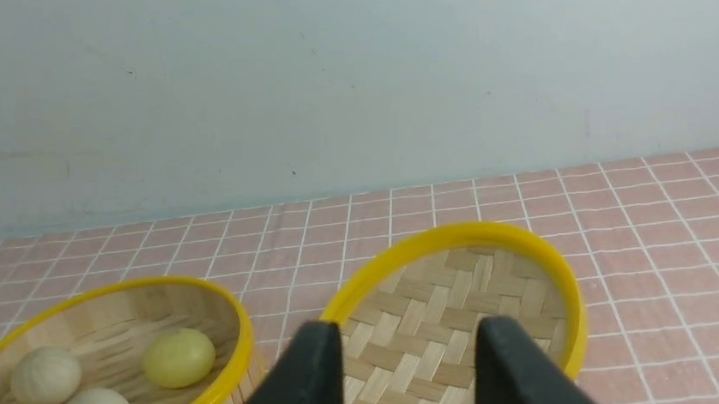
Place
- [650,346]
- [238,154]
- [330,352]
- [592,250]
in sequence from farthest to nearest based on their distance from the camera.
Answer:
[238,154] → [592,250] → [650,346] → [330,352]

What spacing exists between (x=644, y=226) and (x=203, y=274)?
45.3cm

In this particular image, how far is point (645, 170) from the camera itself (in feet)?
2.786

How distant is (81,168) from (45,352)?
0.350 meters

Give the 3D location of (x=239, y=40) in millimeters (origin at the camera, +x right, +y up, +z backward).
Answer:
(-129, 174, -837)

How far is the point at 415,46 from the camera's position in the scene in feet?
2.716

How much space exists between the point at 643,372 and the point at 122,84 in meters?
0.615

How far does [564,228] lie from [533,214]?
4.5 centimetres

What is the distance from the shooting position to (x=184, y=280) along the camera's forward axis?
0.698 meters

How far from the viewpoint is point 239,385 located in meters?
0.582

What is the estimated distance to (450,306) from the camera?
63.6 centimetres

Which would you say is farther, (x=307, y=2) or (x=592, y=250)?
(x=307, y=2)

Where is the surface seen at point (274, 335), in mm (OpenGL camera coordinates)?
(-76, -121, -712)

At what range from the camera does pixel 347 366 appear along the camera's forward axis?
2.084ft

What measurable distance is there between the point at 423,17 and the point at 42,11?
0.406 metres

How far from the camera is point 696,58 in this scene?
81.4 cm

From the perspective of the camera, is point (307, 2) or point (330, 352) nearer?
point (330, 352)

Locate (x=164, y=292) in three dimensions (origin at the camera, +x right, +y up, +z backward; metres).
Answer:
(-0.175, -0.081, -0.706)

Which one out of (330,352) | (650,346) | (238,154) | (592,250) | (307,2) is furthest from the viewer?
(238,154)

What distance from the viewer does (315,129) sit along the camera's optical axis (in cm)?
88.6

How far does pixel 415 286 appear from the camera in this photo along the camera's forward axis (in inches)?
26.09

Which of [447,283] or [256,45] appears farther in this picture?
[256,45]

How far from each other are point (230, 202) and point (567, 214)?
39.8 cm
